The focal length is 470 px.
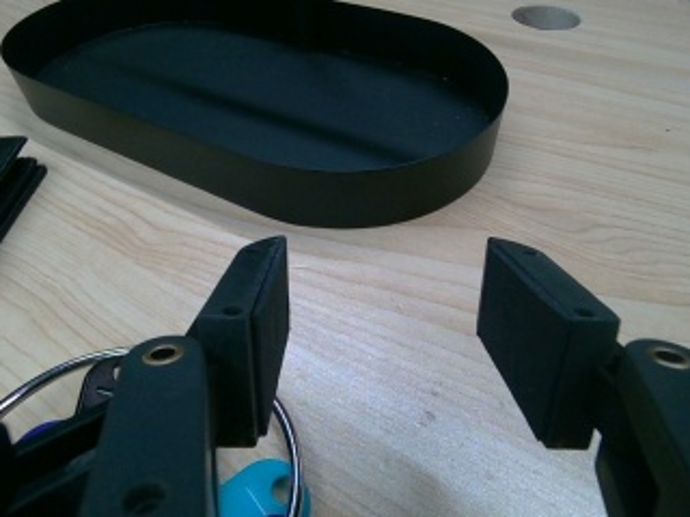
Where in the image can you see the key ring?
[106, 373]

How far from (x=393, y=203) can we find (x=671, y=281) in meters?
0.11

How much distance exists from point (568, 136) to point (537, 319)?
0.20m

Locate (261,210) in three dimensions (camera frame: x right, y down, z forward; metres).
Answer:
(-0.035, -0.021, 0.201)

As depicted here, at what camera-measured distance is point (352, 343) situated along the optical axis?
0.16 m

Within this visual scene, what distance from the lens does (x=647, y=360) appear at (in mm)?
66

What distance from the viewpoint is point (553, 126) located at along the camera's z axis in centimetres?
24.8

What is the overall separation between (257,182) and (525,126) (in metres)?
0.15

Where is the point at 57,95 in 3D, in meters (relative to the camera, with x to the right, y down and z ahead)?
(-0.141, -0.080, 0.229)

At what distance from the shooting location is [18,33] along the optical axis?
0.907 ft

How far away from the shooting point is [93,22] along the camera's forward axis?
0.32m

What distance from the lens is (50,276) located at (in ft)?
0.59

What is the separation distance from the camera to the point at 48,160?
0.769 ft

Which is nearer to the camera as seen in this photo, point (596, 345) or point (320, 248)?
point (596, 345)

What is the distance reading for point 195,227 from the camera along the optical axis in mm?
199

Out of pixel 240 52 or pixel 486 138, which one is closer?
pixel 486 138

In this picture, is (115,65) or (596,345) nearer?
(596,345)

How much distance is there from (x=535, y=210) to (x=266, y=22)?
22.7cm
